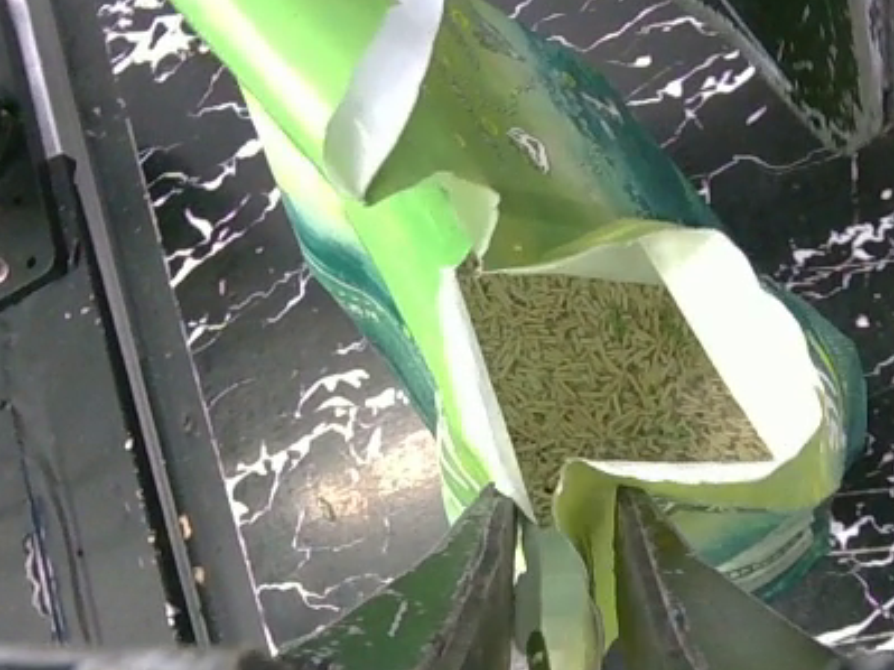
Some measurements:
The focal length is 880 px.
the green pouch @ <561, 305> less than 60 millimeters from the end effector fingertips Yes
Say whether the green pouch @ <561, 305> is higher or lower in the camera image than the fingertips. Higher
